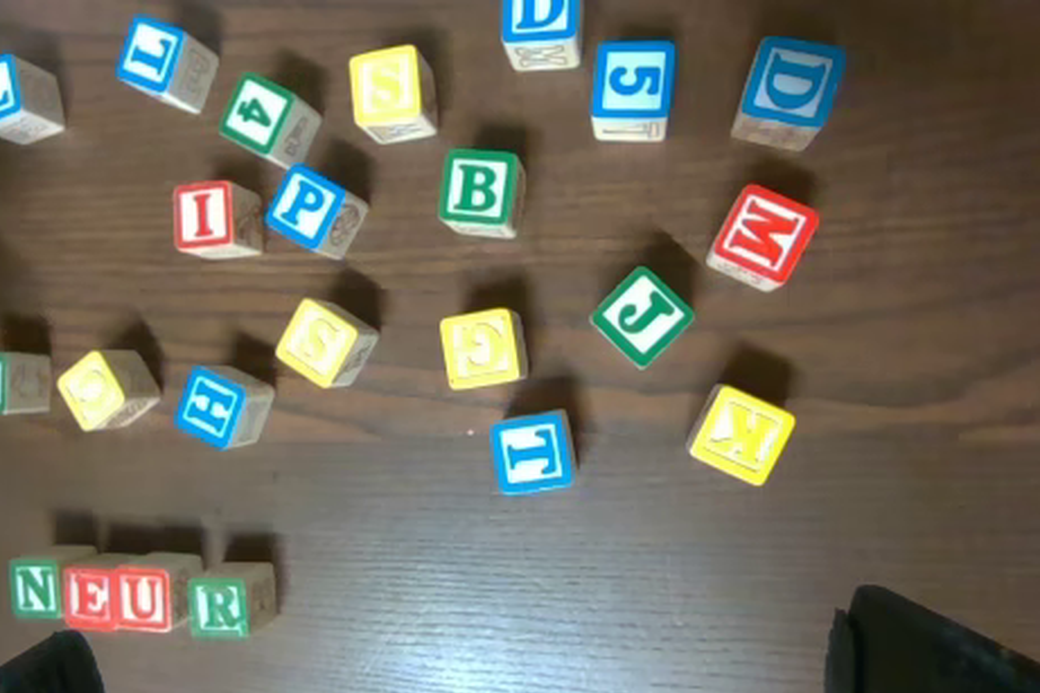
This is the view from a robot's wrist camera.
**Question:** Which of the yellow-faced cube at pixel x=486, y=360 or the block at pixel x=772, y=224 has the larger y coordinate if y increases upward in the image?
**Answer:** the block

**Question:** A list of the two items meant to run from left to right was accidentally written right to left. Which item heads that mistaken list, the block at pixel x=772, y=224 or the yellow-faced cube at pixel x=486, y=360?
**Answer:** the block

**Question:** To stop the block at pixel x=772, y=224 from being pushed sideways into the yellow-faced cube at pixel x=486, y=360, which side of the block at pixel x=772, y=224 should a stopper go on, right or left, as the camera sees it?
**Answer:** left

**Question:** In top-left-origin pixel coordinates, would checking whether the y of the block at pixel x=772, y=224 exceeds the y of the yellow-faced cube at pixel x=486, y=360 return true?
**Answer:** no

